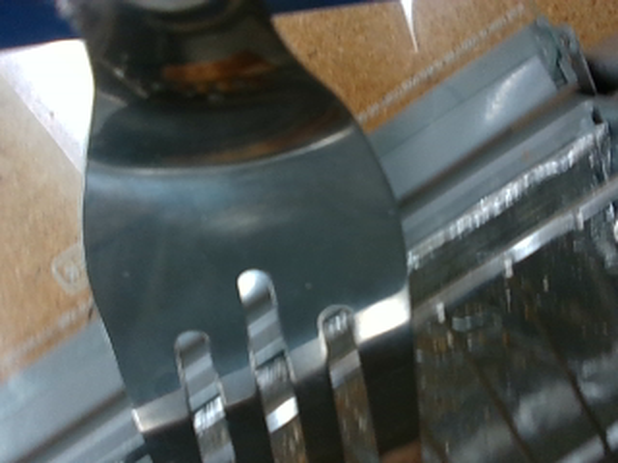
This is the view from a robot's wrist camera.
Comparing how far the spot at pixel (503, 103) and the spot at pixel (346, 51) are from the camera, the farther is the spot at pixel (346, 51).
The nearer to the camera, of the spot at pixel (103, 392) and the spot at pixel (4, 222), is the spot at pixel (103, 392).
The depth at the spot at pixel (561, 253) is 0.21 m.
The estimated distance from the spot at pixel (561, 253) to the spot at pixel (460, 361) is 0.05 m.
